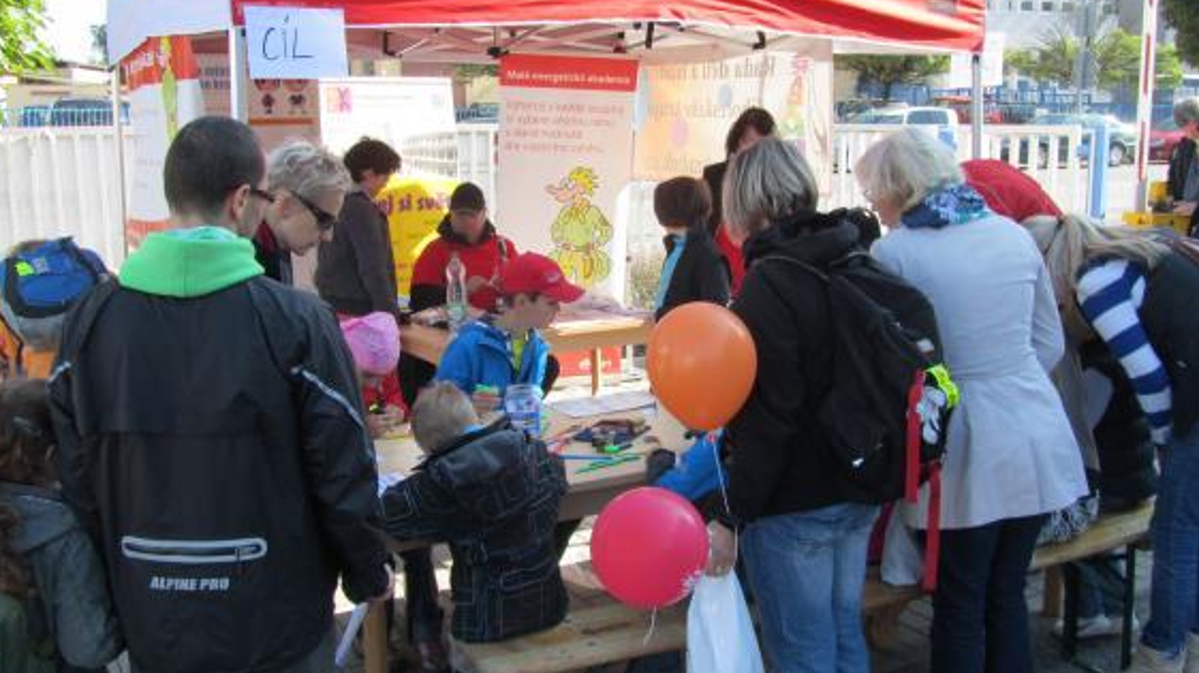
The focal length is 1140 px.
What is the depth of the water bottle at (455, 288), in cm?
535.2
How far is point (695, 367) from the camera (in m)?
2.533
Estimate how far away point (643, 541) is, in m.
2.619
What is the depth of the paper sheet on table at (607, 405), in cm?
420.3
